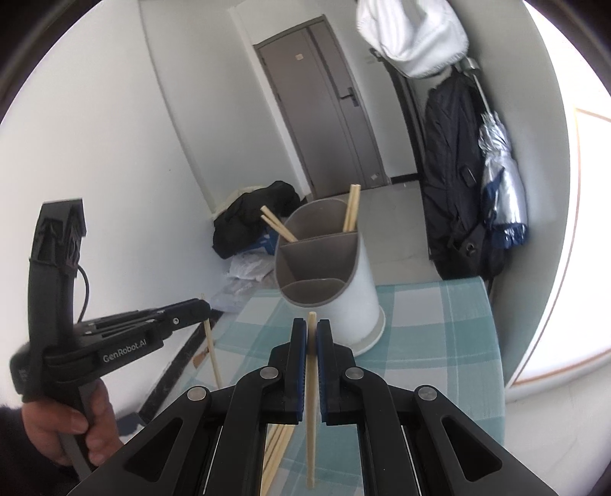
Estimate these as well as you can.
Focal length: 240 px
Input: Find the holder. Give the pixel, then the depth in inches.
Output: (332, 282), 9.7 in
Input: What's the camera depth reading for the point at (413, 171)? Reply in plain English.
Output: That's 83.6 in.
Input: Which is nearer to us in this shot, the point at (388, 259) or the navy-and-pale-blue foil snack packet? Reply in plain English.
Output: This photo doesn't show any navy-and-pale-blue foil snack packet.
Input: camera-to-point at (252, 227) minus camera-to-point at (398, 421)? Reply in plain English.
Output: The gap is 45.1 in.
